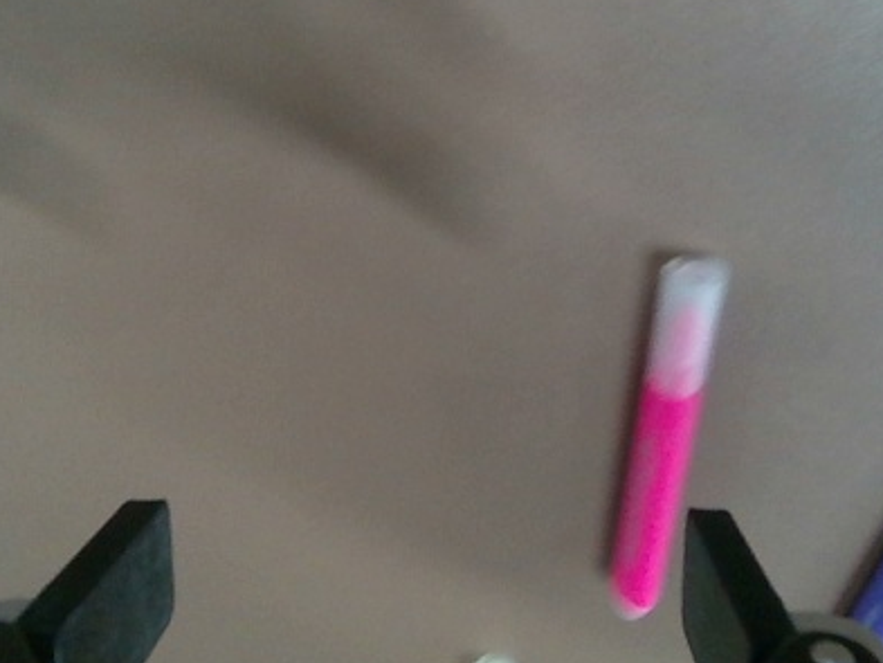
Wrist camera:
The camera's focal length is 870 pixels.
**How much jaw opening does the pink marker require (millimeters)? Reply in plain English.**
Around 16 mm across.

**What's the depth of the pink marker in this frame (millimeters)? Reply in plain English.**
The depth is 221 mm.

